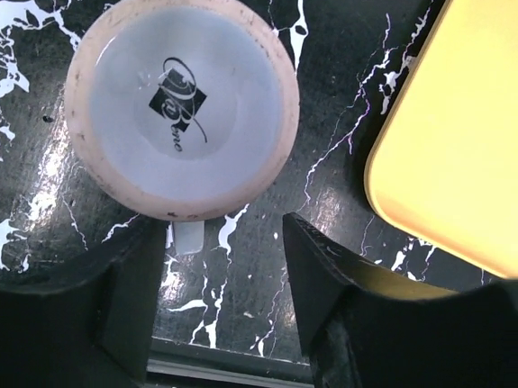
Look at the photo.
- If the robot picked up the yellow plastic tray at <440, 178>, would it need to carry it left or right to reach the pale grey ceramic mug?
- left
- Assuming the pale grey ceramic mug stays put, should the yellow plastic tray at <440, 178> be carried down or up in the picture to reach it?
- up
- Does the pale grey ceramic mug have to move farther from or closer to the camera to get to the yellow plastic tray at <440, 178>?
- farther
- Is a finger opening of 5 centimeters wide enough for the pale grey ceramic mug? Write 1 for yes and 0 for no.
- 0
